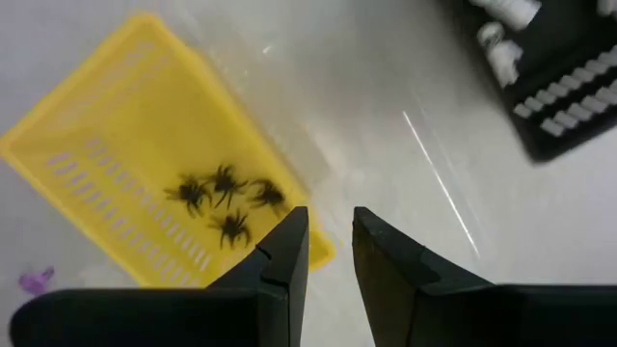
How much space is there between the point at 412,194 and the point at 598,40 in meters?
0.134

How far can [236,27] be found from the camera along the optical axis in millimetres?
185

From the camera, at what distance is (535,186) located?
0.709 ft

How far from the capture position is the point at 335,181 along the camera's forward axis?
0.220 m

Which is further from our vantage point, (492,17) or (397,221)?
(397,221)

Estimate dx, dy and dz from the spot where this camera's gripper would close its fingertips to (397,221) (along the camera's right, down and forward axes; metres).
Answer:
(0.056, 0.017, 0.121)

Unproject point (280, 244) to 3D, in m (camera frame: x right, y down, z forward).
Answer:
(-0.007, 0.018, 0.077)

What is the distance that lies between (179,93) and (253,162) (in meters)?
0.063

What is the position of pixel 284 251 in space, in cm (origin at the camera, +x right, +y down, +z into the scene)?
(-0.5, 1.8, 7.4)

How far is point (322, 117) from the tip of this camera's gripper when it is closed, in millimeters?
109

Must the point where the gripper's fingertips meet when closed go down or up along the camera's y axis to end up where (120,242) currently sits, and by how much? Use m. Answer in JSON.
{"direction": "down", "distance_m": 0.023}

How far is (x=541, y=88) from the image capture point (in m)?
0.182

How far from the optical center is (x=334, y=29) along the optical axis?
184 mm

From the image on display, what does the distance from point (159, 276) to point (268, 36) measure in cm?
16.2

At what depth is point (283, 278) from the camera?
62mm

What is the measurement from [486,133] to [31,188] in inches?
12.81

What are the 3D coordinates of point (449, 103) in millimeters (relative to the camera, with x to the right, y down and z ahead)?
(90, -43, 197)

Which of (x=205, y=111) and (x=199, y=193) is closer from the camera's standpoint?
(x=205, y=111)

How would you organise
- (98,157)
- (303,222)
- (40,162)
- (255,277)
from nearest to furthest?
(255,277)
(303,222)
(40,162)
(98,157)

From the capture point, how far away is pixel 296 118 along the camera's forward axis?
20.4 centimetres

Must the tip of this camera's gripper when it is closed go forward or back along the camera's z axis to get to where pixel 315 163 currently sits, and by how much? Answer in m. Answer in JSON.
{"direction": "forward", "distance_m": 0.106}

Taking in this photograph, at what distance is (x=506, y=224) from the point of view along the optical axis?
0.747 feet

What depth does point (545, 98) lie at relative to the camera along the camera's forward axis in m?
0.176

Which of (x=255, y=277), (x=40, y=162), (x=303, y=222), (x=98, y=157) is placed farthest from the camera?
(x=98, y=157)

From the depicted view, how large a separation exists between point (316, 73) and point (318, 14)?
0.033 m

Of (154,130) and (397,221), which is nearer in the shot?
(154,130)

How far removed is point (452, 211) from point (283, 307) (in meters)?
0.205
